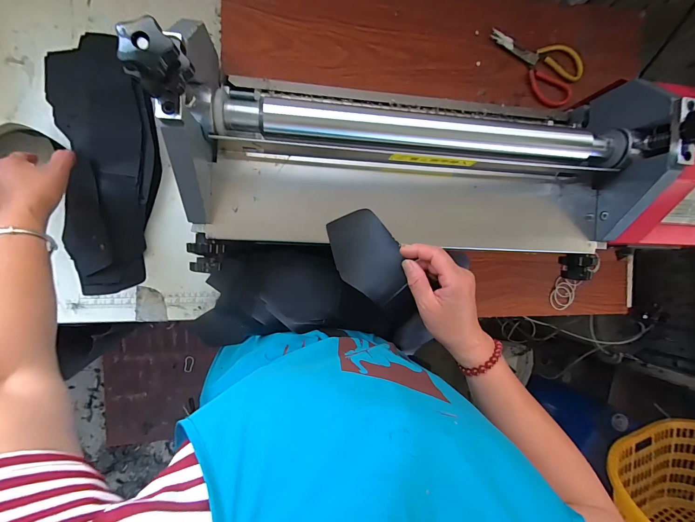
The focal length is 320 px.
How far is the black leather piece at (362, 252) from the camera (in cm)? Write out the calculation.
Opposite edges: (333, 220), (394, 297)
Physical size: about 11.6 cm
Size in pixels = sqrt((394 - 333)^2 + (297 - 220)^2) = 98 px
Distance = focal length * physical size / size in pixels = 320 * 11.6 / 98 = 37.9 cm
